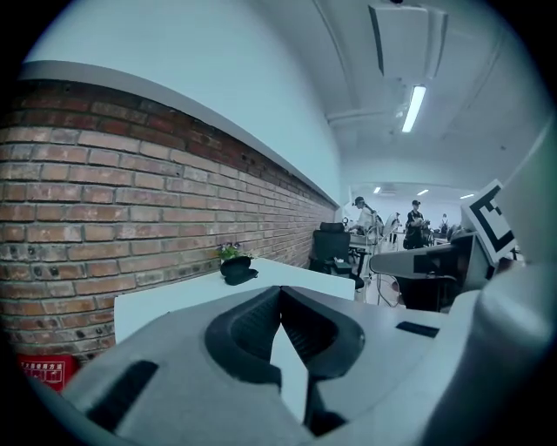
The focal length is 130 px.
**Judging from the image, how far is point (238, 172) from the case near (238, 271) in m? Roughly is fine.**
0.53 m.

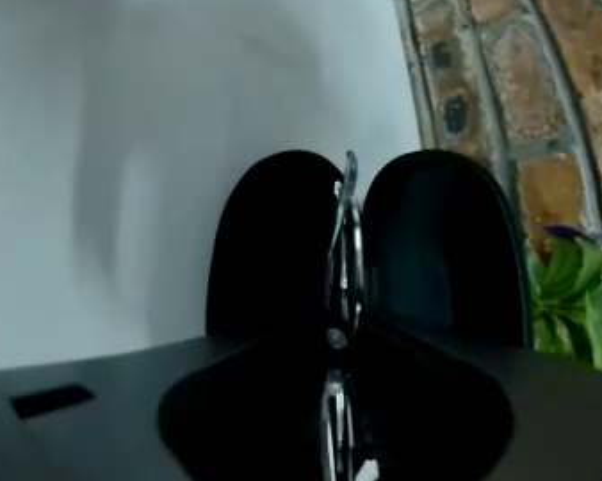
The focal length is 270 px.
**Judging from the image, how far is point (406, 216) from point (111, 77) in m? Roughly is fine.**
0.15 m.

